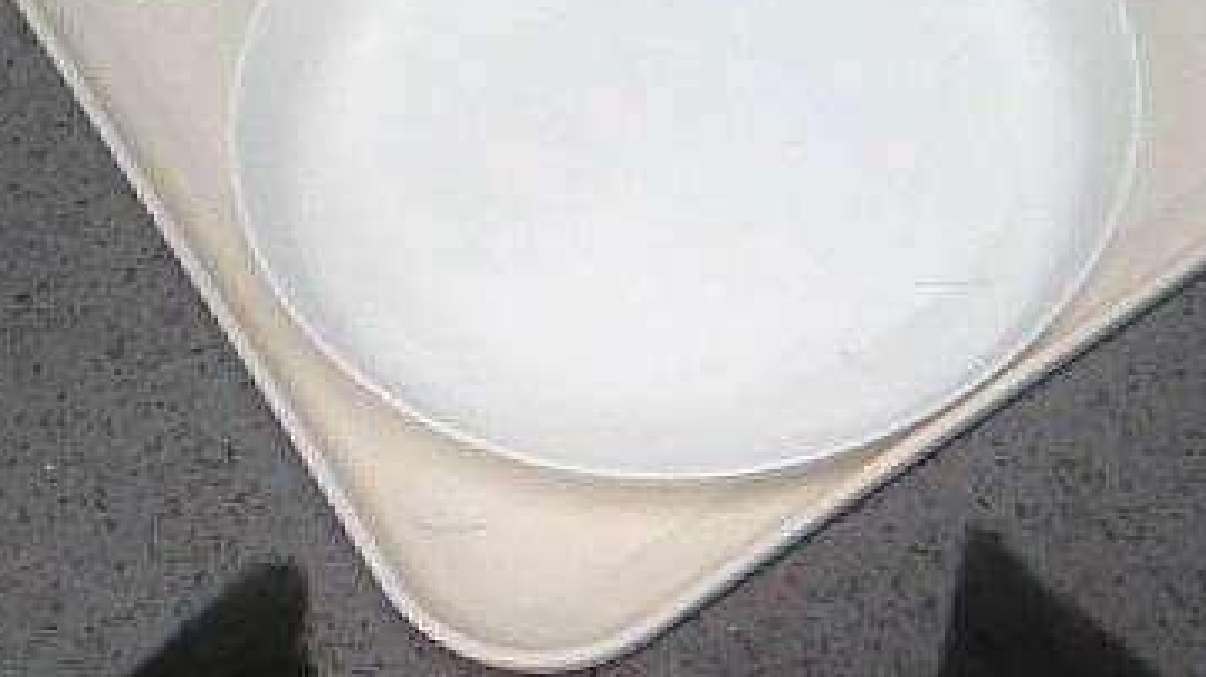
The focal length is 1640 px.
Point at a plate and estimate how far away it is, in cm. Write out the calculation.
Pixel: (688, 112)
Edge pixels: (232, 120), (1137, 120)
Span in pixels = 1137 − 232 = 905 px
Physical span ≈ 18.3 cm
Depth = focal length × physical span / span in pixels = 1640 × 18.3 / 905 = 33.2 cm
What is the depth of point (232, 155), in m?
0.329
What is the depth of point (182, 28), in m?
0.378
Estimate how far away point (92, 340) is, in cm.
33.6
